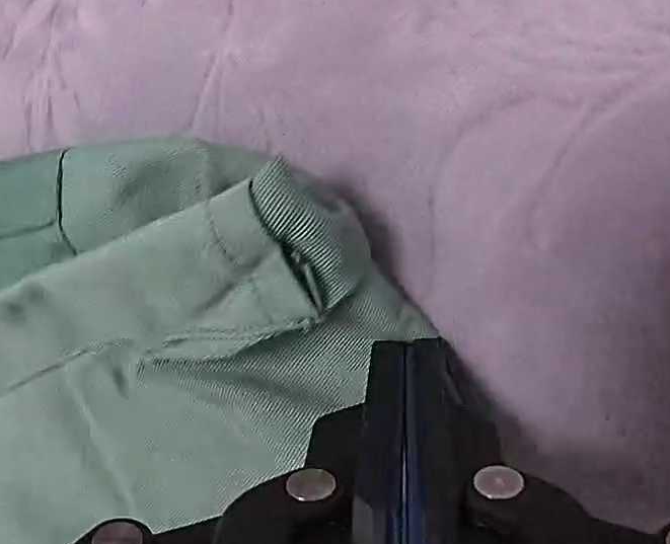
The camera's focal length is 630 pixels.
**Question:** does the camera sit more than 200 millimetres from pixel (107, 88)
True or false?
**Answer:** False.

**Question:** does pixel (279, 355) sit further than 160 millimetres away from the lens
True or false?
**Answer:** False.

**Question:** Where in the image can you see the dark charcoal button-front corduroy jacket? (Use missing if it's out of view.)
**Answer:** missing

